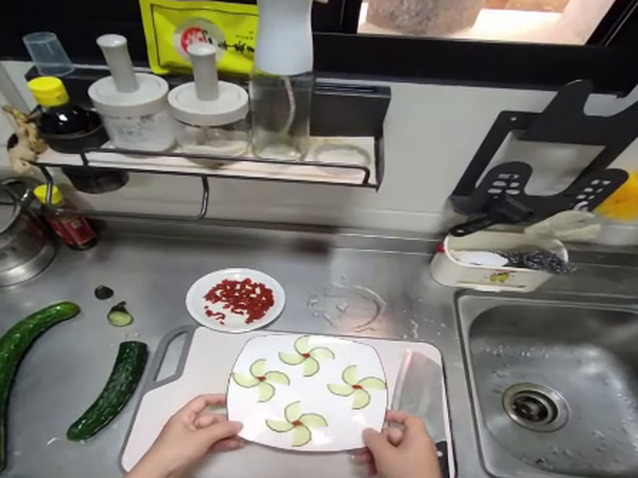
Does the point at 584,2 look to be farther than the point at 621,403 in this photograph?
No

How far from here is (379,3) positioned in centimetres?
65.7

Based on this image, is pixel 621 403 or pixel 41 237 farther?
pixel 621 403

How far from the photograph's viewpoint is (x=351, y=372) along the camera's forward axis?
526 millimetres

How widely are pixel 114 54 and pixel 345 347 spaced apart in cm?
46.7

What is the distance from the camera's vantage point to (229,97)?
18.62 inches

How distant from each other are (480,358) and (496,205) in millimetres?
426

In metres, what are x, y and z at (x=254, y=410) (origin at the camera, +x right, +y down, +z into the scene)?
(-0.074, 0.259, 0.474)

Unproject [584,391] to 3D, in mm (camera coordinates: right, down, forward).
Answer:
(478, 368, 803)

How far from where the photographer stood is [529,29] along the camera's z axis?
69.7cm

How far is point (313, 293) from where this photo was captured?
0.723 metres

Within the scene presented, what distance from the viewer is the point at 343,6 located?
504 mm

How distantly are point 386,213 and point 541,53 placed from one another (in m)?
0.302

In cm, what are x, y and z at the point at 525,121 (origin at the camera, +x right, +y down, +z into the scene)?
(22.5, -16.4, 56.5)

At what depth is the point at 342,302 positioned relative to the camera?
695mm

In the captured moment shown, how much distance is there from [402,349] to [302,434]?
0.726ft

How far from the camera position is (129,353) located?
1.805 ft

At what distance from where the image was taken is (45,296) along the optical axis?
0.744m

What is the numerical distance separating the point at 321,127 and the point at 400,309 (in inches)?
14.06

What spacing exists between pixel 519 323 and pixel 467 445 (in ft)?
1.397
